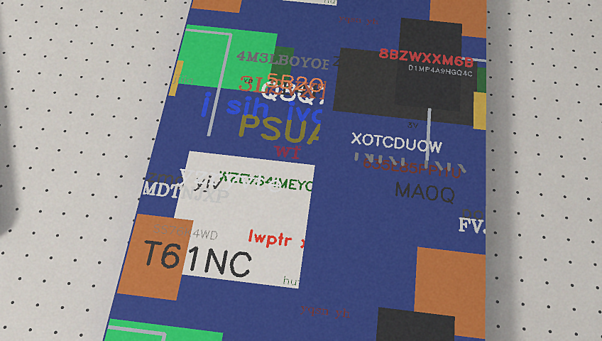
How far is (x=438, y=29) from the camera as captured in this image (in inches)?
13.09

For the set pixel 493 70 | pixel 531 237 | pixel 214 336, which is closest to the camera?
pixel 214 336

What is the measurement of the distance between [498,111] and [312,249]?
0.356ft

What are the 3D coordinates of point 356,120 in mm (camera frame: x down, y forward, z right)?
(-21, 308, 23)

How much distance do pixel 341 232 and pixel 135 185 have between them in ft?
0.290

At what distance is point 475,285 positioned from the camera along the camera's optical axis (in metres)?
0.273

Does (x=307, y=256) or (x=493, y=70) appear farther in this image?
(x=493, y=70)

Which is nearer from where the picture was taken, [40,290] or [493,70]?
[40,290]

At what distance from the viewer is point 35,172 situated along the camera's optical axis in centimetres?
30.6

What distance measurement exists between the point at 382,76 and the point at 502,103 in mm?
55

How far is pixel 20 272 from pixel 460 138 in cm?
18.3

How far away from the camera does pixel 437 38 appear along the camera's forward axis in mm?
330

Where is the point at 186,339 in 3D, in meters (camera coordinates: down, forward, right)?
(0.060, 0.262, -0.041)

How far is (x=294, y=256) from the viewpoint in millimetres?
278

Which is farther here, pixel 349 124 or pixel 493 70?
pixel 493 70

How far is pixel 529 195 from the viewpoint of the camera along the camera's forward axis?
30.2 centimetres

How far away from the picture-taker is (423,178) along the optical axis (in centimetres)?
29.5

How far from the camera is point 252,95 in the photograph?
314 mm

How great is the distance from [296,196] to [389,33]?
0.092 metres

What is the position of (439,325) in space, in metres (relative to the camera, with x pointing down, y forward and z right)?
(0.056, 0.265, 0.050)

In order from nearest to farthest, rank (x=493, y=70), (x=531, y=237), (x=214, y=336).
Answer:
1. (x=214, y=336)
2. (x=531, y=237)
3. (x=493, y=70)

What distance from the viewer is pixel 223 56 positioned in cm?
32.4

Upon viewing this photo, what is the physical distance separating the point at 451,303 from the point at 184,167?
0.117 meters
